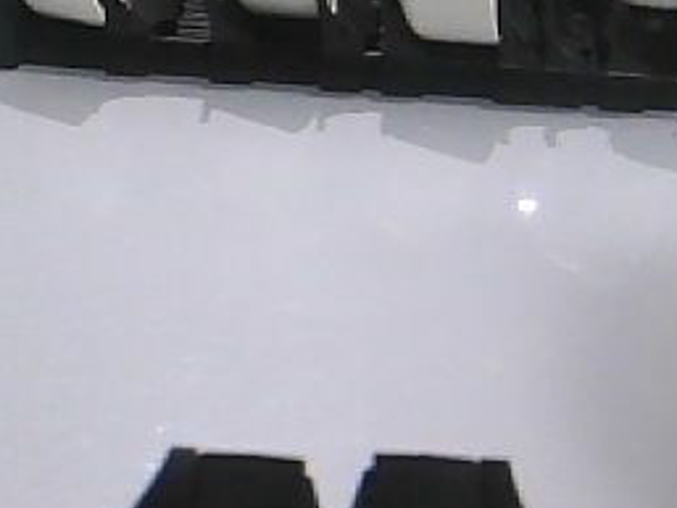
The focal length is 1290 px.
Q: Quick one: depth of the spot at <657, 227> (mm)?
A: I'd say 630 mm.
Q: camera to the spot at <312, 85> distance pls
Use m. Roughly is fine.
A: It's about 0.72 m away.
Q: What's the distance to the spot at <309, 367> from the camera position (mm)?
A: It's about 547 mm away.
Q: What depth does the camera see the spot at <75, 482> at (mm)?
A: It's roughly 493 mm from the lens.
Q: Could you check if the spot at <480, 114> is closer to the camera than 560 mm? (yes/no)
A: No
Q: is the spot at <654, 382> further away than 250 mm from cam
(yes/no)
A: Yes
